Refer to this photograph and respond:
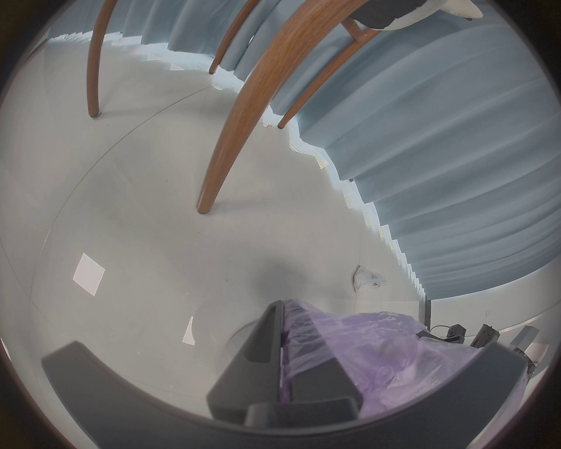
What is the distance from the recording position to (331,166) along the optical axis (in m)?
0.606

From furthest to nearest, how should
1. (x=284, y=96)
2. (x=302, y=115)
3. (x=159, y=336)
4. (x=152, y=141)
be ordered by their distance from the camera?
(x=302, y=115), (x=284, y=96), (x=152, y=141), (x=159, y=336)

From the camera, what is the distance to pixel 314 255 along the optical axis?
1.361ft

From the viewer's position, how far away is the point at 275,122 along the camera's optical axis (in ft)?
1.573

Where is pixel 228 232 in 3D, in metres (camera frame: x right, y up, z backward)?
(-0.102, -0.013, -0.292)

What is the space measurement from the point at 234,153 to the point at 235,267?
20.8 centimetres

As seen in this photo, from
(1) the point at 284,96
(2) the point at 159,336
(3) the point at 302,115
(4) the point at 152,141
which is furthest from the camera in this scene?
(3) the point at 302,115

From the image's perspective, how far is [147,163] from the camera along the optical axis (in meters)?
0.221

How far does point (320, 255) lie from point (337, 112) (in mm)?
441

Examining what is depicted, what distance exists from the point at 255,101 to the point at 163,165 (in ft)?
0.829

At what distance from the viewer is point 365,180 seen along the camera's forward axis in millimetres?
597

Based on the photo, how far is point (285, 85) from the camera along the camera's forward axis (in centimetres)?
36.4

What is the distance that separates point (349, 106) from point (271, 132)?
0.852 ft

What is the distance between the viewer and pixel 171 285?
0.671ft

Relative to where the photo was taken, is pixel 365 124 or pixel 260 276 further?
pixel 365 124

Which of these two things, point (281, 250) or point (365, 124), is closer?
point (281, 250)

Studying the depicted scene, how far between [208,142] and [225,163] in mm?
226

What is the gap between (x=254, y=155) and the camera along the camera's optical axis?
388mm

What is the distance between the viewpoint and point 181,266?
0.223m

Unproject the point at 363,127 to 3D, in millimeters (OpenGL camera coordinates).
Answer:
(288, 342, -431)

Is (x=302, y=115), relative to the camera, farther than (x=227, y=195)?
Yes

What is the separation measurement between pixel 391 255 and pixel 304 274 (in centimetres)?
74.3

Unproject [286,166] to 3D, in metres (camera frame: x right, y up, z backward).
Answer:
(0.019, 0.182, -0.450)
